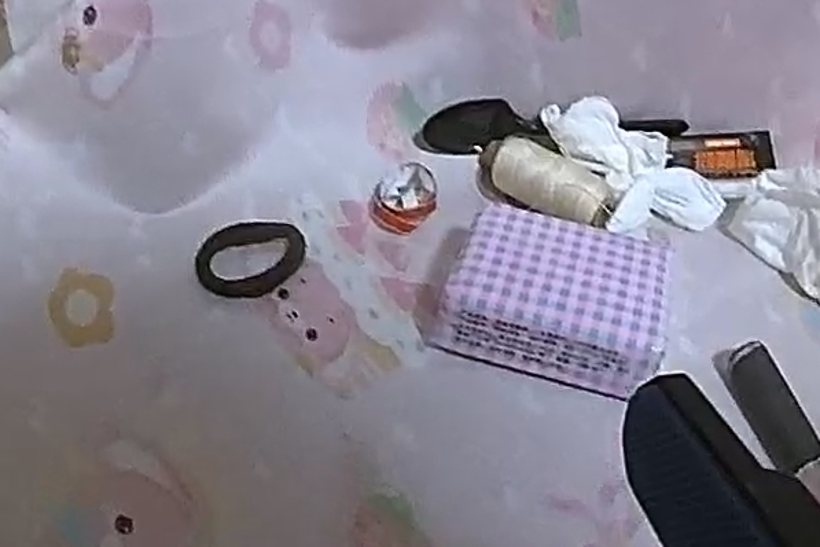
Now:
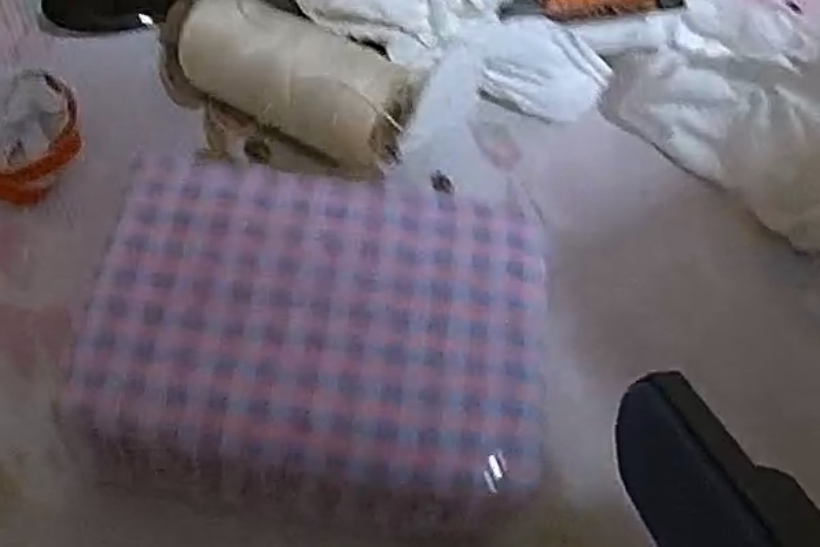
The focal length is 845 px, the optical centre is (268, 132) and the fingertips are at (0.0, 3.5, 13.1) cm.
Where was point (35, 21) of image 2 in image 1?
[412, 139]
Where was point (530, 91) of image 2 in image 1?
[679, 210]
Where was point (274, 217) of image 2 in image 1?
[551, 231]
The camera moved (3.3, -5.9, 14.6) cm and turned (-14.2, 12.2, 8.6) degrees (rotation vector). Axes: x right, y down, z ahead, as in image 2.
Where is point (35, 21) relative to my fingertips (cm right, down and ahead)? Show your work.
Match in image 1: (412, 139)
Lens distortion: small
Corrected for the turn = (412, 139) rotated by (14.2, -12.2, -8.6) degrees = (215, -82)
Disparity in x = 215 - 35 = 180 px
Pixels from centre = 215 - 268 = -53 px
Depth = (focal length * move right - pixels from centre * move ahead) / disparity = (845 * 3.3 - (-53) * 14.6) / 180 = (2788.5 - (-773.8)) / 180 = 3562.3 / 180 = 19.8 cm
Right of the camera ~ -5.7 cm
Down from the camera ~ -2.7 cm
Offset = (right, down, depth) - fingertips = (-5.7, -2.7, 19.8) - (0.0, 3.5, 13.1) = (-5.7, -6.2, 6.7) cm
Between the fingers? no
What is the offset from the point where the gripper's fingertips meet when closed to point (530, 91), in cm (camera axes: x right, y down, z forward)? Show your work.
Match in image 1: (679, 210)
Lens distortion: large, but it mostly cancels out here
Corrected for the turn = (679, 210) rotated by (14.2, -12.2, -8.6) degrees = (470, -45)
Disparity in y = -45 - 91 = -136 px
Pixels from centre = -45 - 132 = -177 px
Depth = (focal length * move down - pixels from centre * move ahead) / disparity = (845 * (-5.9) - (-177) * 14.6) / (-136) = (-4985.5 - (-2584.2)) / (-136) = -2401.3 / (-136) = 17.7 cm
Right of the camera ~ 5.7 cm
Down from the camera ~ -0.9 cm
Offset = (right, down, depth) - fingertips = (5.7, -0.9, 17.7) - (0.0, 3.5, 13.1) = (5.7, -4.4, 4.6) cm
Between the fingers? no
